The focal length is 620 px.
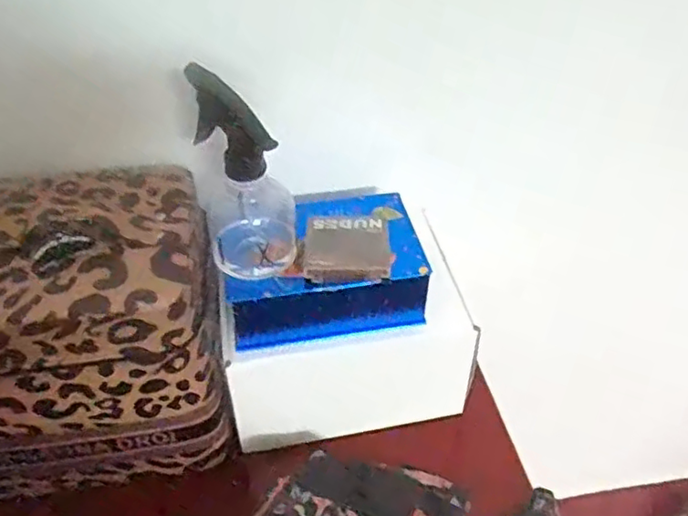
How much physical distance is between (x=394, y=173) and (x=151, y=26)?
54.4 centimetres

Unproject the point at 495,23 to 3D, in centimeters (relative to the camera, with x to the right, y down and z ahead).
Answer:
(25.2, -38.9, 103.0)

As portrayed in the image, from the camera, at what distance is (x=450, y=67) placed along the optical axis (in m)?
1.030

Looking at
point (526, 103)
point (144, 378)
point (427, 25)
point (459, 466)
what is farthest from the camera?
point (526, 103)

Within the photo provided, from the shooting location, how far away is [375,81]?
97.9 cm

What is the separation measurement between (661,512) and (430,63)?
3.255ft

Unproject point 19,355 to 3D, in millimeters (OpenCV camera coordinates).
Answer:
(-235, 71, 454)

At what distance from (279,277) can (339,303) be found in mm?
67

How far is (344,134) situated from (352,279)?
20.37 inches

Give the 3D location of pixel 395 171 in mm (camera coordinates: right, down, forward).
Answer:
(87, -147, 1055)

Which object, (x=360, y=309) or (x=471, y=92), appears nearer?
(x=360, y=309)

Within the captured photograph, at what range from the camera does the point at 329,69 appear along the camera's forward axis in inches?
36.61

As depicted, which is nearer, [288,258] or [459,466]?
[288,258]

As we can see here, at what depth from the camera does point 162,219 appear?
0.500m

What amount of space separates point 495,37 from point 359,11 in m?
0.267

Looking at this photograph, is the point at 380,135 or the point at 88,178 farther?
the point at 380,135

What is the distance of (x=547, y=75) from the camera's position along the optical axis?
1090 mm

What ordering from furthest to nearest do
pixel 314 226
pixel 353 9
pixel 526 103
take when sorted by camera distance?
pixel 526 103 → pixel 353 9 → pixel 314 226

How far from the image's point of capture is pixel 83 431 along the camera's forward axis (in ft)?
1.716

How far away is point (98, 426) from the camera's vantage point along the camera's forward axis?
0.522 meters

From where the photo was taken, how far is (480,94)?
1.065 metres

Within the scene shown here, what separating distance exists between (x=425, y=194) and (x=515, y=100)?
0.743 feet

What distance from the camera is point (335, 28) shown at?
35.32 inches
